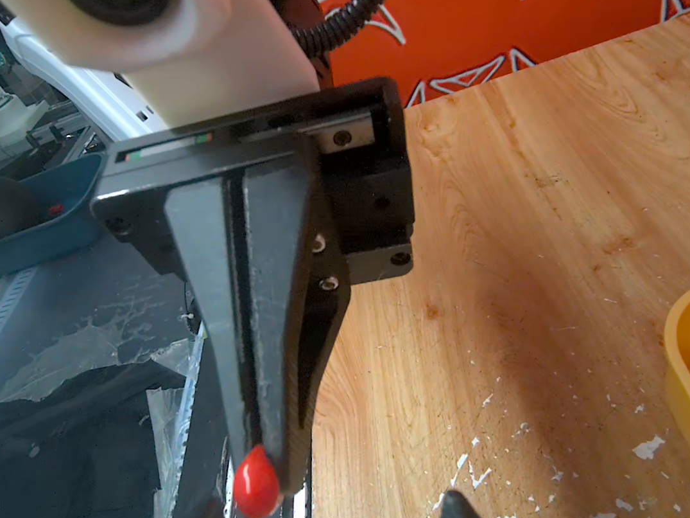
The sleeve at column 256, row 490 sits 4 inches from the camera.
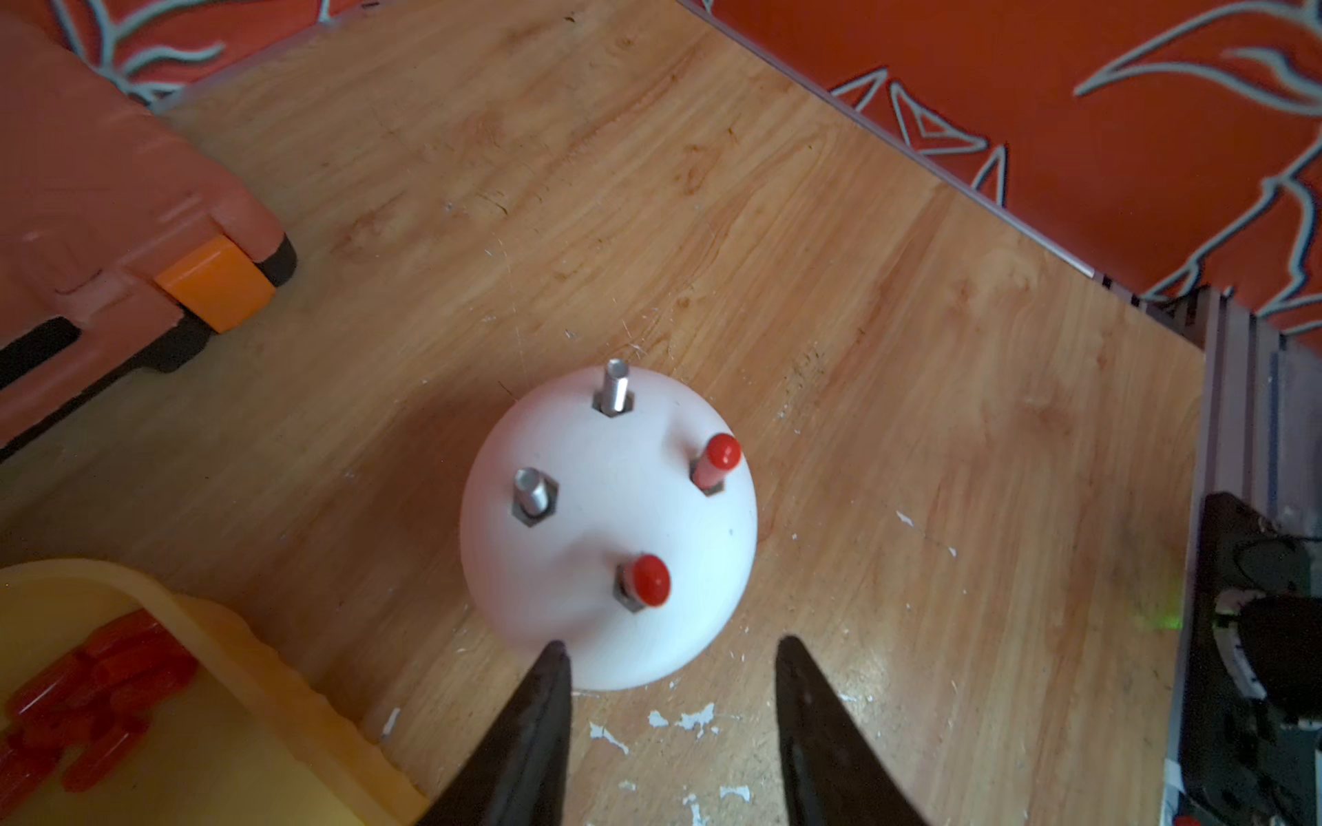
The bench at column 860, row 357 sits 13 inches from the camera.
